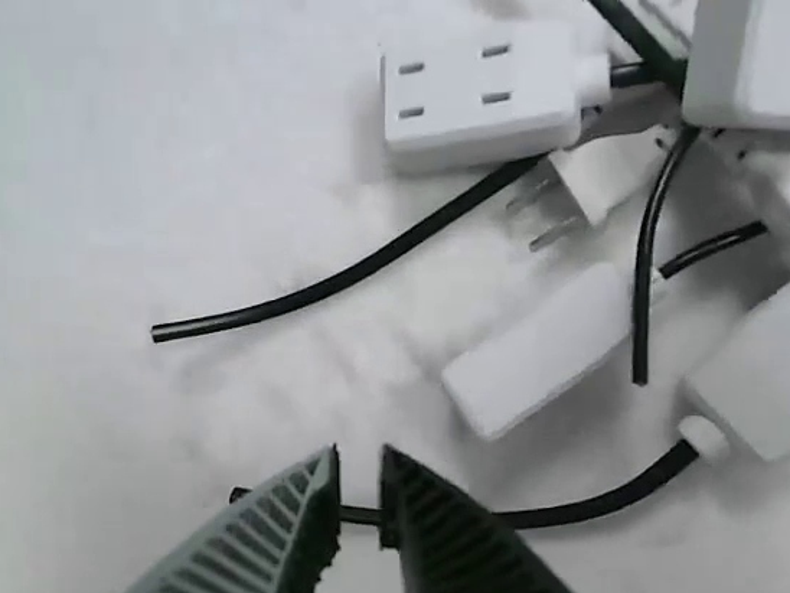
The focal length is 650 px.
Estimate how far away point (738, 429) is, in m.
0.148
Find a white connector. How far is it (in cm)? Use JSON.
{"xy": [499, 94], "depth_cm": 16.2}
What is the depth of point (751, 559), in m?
0.163
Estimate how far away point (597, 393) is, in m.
0.174
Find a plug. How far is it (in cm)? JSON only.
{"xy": [766, 388], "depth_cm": 14.6}
